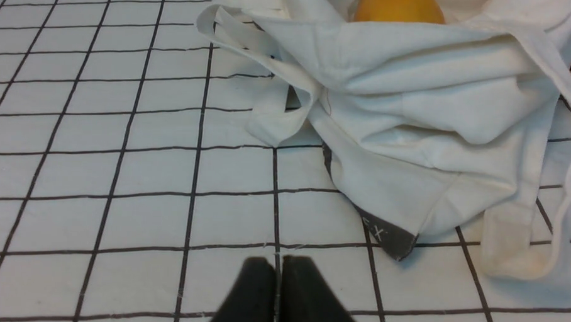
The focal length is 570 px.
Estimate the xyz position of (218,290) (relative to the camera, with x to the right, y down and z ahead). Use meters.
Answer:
(-0.032, 0.062, 0.271)

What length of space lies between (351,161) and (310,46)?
0.06m

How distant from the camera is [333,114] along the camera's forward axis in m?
0.33

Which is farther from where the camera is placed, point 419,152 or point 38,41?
point 38,41

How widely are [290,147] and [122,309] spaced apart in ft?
0.45

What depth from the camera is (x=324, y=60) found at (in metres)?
0.30

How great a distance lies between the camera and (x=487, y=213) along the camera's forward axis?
296mm

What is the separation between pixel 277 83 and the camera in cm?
38.5

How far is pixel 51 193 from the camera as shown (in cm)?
31.8

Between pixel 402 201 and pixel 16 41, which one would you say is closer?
pixel 402 201

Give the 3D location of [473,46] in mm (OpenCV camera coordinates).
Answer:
(95, -58, 292)

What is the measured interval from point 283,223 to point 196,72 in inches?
6.03

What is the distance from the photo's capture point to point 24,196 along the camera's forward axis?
317mm

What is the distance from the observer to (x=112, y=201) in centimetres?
31.3

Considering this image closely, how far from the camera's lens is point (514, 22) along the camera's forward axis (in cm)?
29.9

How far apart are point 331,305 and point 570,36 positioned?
0.27 metres

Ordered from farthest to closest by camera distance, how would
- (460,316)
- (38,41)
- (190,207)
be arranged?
(38,41)
(190,207)
(460,316)

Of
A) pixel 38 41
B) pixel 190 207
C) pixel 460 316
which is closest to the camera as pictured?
pixel 460 316

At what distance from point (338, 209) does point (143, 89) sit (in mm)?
169

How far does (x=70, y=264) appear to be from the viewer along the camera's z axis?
0.28m

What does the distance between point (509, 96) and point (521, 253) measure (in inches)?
3.16

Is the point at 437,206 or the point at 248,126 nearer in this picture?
the point at 437,206

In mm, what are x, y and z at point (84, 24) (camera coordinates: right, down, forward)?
(-163, -111, 455)
